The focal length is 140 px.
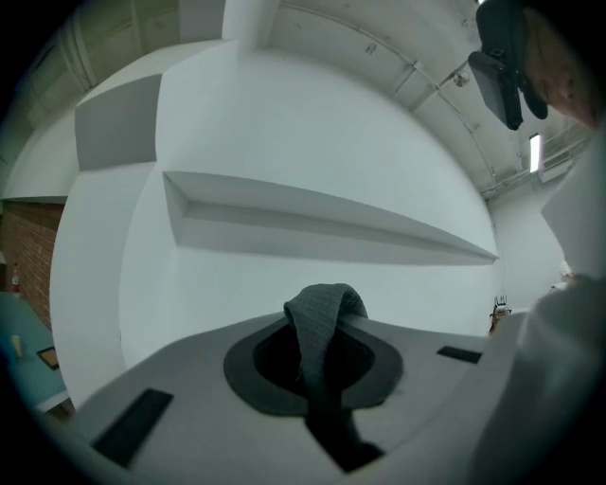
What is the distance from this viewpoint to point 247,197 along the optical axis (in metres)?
0.364

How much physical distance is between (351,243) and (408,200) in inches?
11.11

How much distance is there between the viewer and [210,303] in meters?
0.328

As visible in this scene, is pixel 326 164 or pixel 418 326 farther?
pixel 418 326

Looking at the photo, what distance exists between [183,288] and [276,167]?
40.9 centimetres

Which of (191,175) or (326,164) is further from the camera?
(326,164)

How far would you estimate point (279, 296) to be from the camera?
39.5cm

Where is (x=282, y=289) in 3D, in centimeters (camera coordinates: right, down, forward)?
(-7.2, 14.6, 40.2)

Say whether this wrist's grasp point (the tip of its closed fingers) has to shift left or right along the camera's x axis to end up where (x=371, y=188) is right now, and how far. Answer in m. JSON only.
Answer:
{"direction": "right", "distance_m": 0.192}

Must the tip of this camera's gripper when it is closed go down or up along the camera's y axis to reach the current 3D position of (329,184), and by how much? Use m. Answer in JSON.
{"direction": "up", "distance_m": 0.198}

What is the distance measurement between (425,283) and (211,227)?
0.996 metres

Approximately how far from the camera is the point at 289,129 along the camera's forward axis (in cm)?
36.4

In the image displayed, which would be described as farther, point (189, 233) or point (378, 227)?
point (378, 227)

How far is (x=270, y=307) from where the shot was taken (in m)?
0.378

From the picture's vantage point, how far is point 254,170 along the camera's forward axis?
11.67 inches

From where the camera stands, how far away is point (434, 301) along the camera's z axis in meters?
0.629

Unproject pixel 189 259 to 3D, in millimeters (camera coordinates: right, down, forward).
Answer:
(-330, 55, 335)

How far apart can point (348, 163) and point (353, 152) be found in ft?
0.222

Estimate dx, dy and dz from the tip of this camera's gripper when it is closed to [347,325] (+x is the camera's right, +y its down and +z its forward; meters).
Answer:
(0.016, -0.001, -0.032)

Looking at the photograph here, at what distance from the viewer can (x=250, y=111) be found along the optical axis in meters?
0.339

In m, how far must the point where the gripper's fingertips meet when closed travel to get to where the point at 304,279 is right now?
0.329

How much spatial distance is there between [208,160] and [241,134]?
0.395ft

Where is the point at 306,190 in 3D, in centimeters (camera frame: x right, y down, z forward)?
(-0.2, -11.8, 33.6)

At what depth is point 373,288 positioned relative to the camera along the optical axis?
506 millimetres

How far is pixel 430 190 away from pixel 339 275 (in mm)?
661

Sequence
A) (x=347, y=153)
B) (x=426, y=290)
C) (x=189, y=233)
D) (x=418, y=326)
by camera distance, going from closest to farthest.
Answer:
1. (x=189, y=233)
2. (x=347, y=153)
3. (x=418, y=326)
4. (x=426, y=290)

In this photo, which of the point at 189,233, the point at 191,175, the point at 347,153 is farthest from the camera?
the point at 347,153
